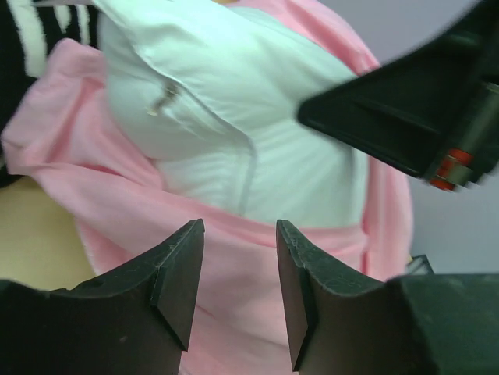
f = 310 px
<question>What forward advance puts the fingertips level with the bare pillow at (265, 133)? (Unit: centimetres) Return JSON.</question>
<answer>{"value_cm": 6.4}</answer>
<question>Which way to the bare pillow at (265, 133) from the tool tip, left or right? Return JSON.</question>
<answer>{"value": "right"}</answer>
